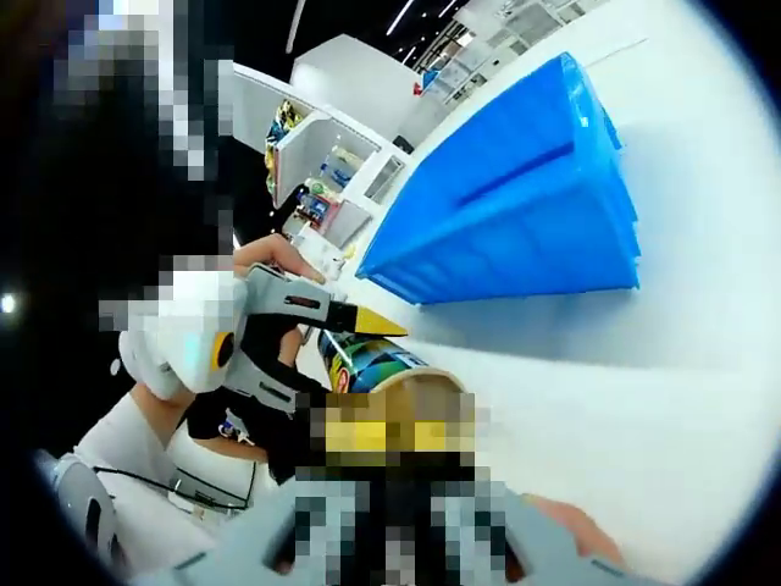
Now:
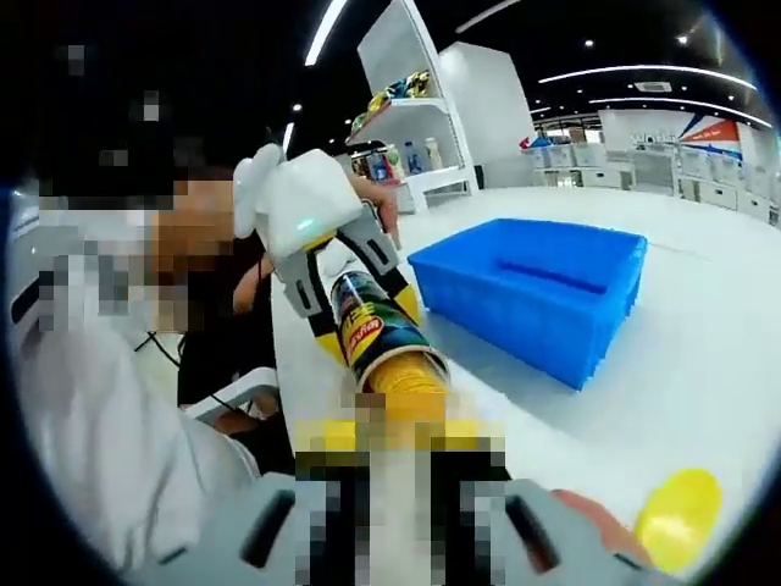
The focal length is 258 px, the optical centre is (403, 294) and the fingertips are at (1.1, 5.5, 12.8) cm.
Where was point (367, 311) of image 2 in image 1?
[336, 368]
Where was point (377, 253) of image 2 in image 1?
[302, 303]
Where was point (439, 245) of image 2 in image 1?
[380, 235]
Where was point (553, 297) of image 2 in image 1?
[528, 193]
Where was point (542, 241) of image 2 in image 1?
[477, 145]
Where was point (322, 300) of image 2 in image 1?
[300, 383]
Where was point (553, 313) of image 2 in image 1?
[538, 212]
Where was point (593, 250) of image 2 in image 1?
[530, 110]
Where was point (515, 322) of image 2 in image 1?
[509, 257]
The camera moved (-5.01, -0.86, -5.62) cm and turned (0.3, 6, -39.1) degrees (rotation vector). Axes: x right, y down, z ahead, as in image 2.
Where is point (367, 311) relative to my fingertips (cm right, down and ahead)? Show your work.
Same point in image 1: (336, 368)
Lens distortion: small
Corrected for the turn = (336, 368) rotated by (-0.3, -6, 39.1) degrees = (274, 302)
Parallax in x = 274 - 367 = -93 px
Pixels from centre = 274 - 403 = -129 px
Depth = (focal length · move right - pixels from centre · move ahead) / parallax = (258 · (-5.01) - (-129) · (-5.62)) / (-93) = (-1292.58 - 724.98) / (-93) = -2017.56 / (-93) = 21.7 cm
Right of the camera = (x - centre x) · depth / focal length = (367 - 403) · 21.7 / 258 = -3.0 cm
Down from the camera = (y - centre y) · depth / focal length = (311 - 294) · 21.7 / 258 = 1.4 cm
From the fingertips = (right, down, depth) - fingertips = (-3.0, 1.4, 21.7) - (1.1, 5.5, 12.8) = (-4.1, -4.1, 8.9) cm
Is that point where the fingertips would close? no
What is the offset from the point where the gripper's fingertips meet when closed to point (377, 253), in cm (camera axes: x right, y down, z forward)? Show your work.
Same point in image 1: (302, 303)
Lens distortion: small
Corrected for the turn = (302, 303) rotated by (-0.3, -6, 39.1) degrees = (289, 227)
Parallax in x = 289 - 377 = -88 px
Pixels from centre = 289 - 403 = -114 px
Depth = (focal length · move right - pixels from centre · move ahead) / parallax = (258 · (-5.01) - (-114) · (-5.62)) / (-88) = (-1292.58 - 640.68) / (-88) = -1933.26 / (-88) = 22.0 cm
Right of the camera = (x - centre x) · depth / focal length = (377 - 403) · 22.0 / 258 = -2.2 cm
Down from the camera = (y - centre y) · depth / focal length = (253 - 294) · 22.0 / 258 = -3.5 cm
From the fingertips = (right, down, depth) - fingertips = (-2.2, -3.5, 22.0) - (1.1, 5.5, 12.8) = (-3.3, -9.0, 9.2) cm
Is that point where the fingertips would close? no
